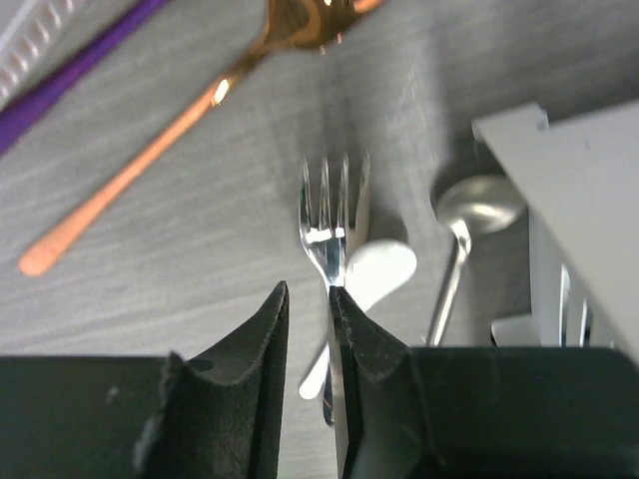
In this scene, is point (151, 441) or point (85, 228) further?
point (85, 228)

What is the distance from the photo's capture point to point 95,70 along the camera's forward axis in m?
0.123

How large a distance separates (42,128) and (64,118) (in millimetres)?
10

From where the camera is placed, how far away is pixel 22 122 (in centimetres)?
13.3

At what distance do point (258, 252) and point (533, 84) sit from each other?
0.115 m

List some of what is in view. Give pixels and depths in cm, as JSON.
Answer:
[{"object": "rose-gold spoon", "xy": [180, 120], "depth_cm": 13.0}, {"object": "metal spoon", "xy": [472, 216], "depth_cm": 13.8}, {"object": "metal fork", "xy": [325, 238], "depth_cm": 14.7}, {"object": "white spoon", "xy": [384, 267], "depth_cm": 14.4}]

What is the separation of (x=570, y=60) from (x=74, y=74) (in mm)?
152

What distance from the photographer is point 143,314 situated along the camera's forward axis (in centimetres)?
19.2

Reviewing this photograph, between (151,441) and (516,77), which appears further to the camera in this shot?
(516,77)

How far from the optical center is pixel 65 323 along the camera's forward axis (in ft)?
0.655

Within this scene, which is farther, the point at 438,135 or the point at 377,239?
the point at 377,239

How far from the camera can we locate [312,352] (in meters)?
0.203

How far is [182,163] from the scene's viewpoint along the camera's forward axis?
0.141 meters

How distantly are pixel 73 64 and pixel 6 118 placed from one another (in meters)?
0.034

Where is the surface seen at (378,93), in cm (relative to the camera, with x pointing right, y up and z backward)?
(1.8, 4.6, -12.2)

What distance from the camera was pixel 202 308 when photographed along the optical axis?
18.7 cm

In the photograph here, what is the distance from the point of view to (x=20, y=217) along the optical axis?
160mm

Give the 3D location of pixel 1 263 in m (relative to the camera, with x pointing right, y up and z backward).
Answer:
(-0.145, -0.010, -0.176)
